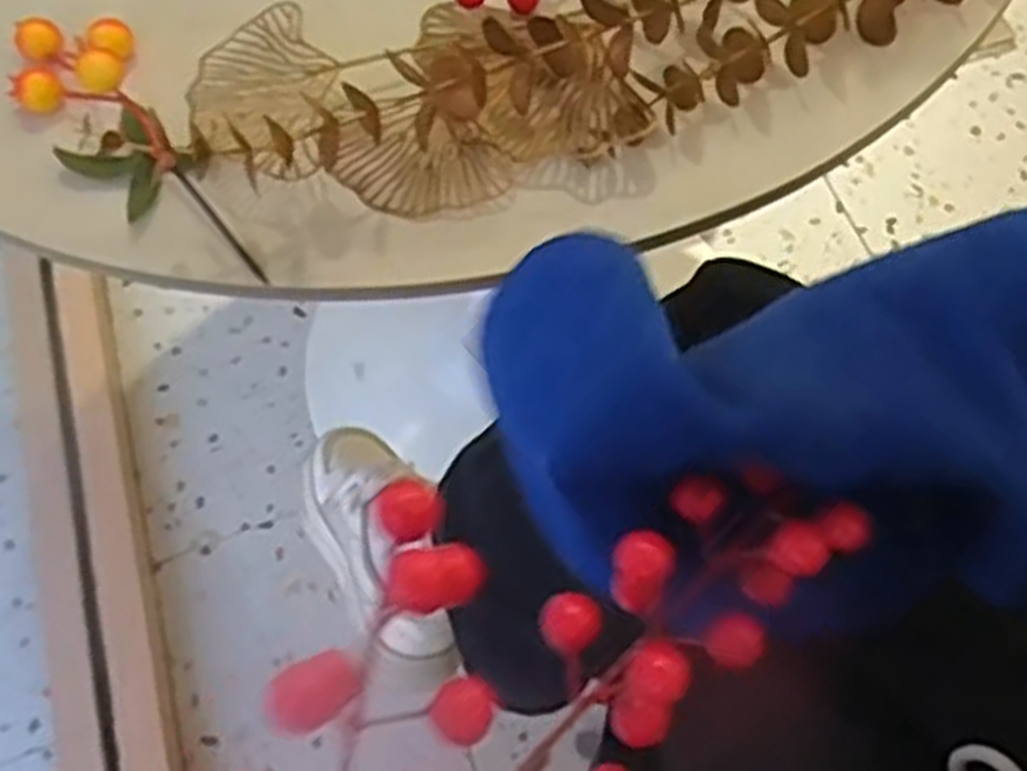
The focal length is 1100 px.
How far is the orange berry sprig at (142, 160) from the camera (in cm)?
44.2
